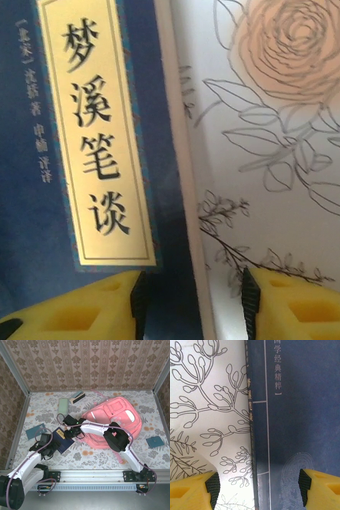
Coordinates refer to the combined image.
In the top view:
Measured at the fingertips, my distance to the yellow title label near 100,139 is 5 centimeters.
